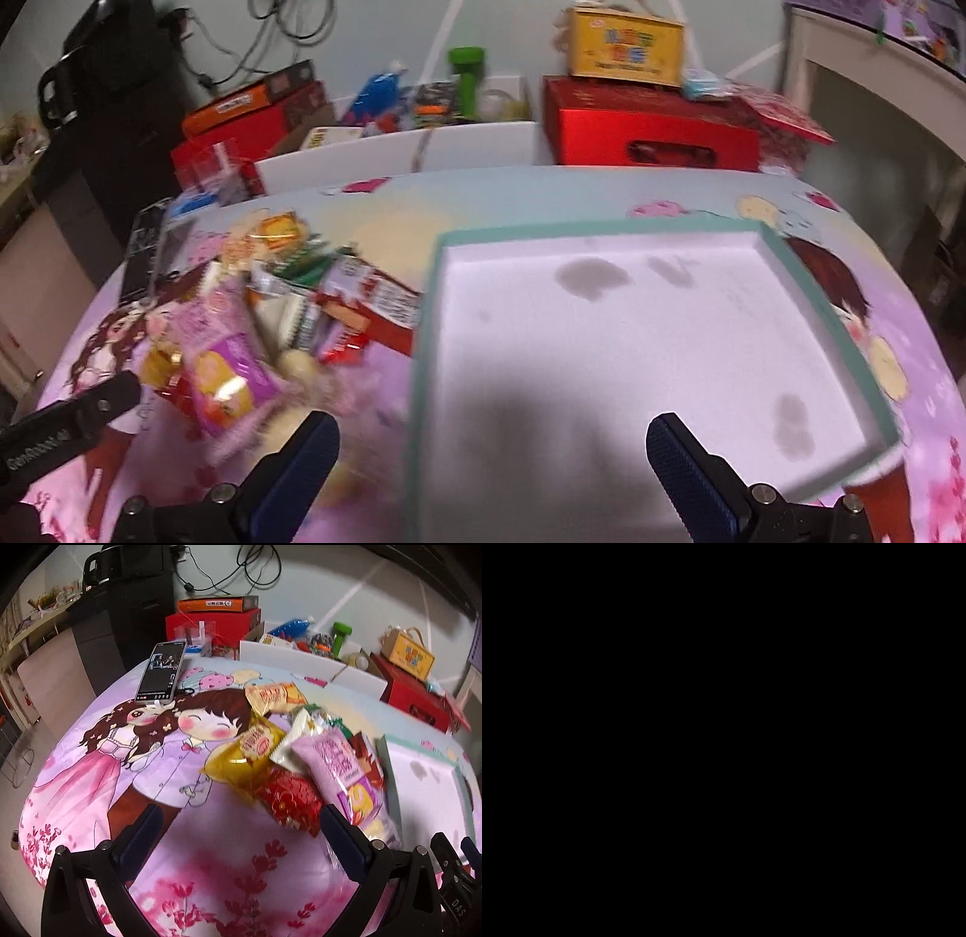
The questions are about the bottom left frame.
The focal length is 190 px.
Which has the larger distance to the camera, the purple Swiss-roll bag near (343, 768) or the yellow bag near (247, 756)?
yellow bag

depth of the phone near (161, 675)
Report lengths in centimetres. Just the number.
30.5

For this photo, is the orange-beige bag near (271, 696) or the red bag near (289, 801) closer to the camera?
red bag

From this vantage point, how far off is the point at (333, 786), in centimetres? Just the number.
13.2

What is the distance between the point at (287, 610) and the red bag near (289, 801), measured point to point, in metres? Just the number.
0.703

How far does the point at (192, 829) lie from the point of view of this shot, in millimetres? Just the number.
174

